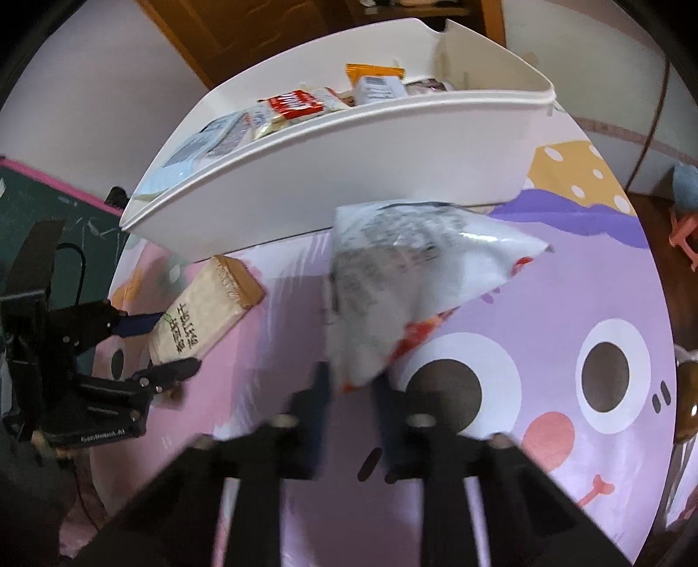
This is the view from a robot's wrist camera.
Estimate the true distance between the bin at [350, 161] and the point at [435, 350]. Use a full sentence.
Going straight from the bin at [350, 161] to the point at [435, 350] covers 0.106 m.
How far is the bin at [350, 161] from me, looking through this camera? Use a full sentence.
Looking through the camera, the bin at [350, 161] is about 0.119 m away.
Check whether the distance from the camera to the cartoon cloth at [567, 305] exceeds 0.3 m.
No.
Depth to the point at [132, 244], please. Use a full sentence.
The distance between the lens and the point at [132, 244] is 0.325 m.
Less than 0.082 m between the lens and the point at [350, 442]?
No.
